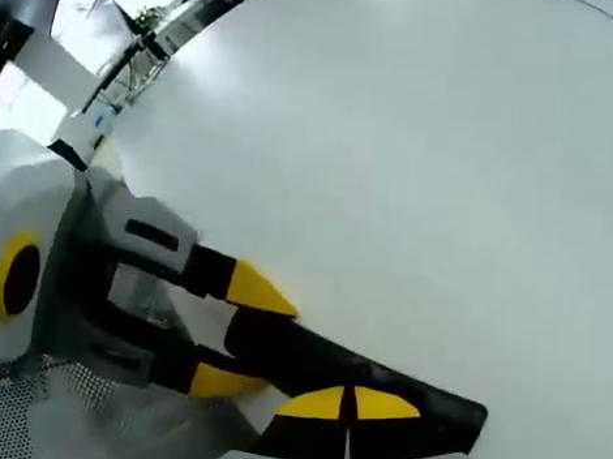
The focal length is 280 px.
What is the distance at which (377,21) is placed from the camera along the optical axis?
0.860 ft

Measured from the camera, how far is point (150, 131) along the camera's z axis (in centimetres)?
37.6

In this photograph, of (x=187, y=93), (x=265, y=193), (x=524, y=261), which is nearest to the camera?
(x=524, y=261)

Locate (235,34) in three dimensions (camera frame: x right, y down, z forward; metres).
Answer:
(-0.150, -0.376, 0.423)

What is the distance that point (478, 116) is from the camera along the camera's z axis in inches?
6.31

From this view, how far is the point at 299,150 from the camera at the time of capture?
0.210 m

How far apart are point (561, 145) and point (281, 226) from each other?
211mm

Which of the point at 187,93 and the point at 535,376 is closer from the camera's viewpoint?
the point at 535,376

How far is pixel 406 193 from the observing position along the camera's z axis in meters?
0.160

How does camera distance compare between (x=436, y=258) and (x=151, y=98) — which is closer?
(x=436, y=258)

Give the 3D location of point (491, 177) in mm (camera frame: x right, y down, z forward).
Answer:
(112, -35, 141)

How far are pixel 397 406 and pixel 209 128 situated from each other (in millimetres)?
307

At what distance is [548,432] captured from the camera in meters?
0.070

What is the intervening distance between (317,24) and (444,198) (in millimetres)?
325

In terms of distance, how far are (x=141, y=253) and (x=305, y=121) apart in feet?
0.561

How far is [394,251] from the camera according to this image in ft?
0.490

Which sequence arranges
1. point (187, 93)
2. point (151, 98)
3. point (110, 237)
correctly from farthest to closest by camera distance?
point (151, 98)
point (187, 93)
point (110, 237)

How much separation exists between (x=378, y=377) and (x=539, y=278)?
4.03 inches

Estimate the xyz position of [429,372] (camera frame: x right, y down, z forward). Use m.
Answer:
(0.061, 0.072, 0.116)

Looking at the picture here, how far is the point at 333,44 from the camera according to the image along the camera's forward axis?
0.266m

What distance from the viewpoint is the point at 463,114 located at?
166mm

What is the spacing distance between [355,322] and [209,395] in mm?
87
